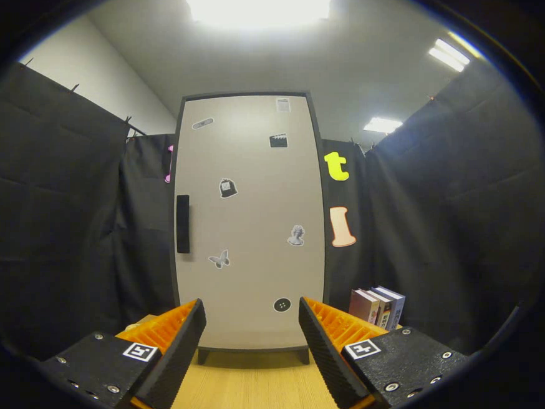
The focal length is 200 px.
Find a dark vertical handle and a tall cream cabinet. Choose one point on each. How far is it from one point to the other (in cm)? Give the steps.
Dark vertical handle: at (182, 224), depth ≈ 45.2 cm
Tall cream cabinet: at (249, 222), depth ≈ 46.2 cm
Gap in the image plane ≈ 15.6 cm
Depth gap = 46.2 - 45.2 = 1.0 cm
Distance = √(gap in the image plane² + depth gap²) = √(15.6² + 1.0²) = 15.6 cm
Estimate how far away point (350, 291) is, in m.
1.126
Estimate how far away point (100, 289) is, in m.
0.765
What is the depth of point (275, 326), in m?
0.432
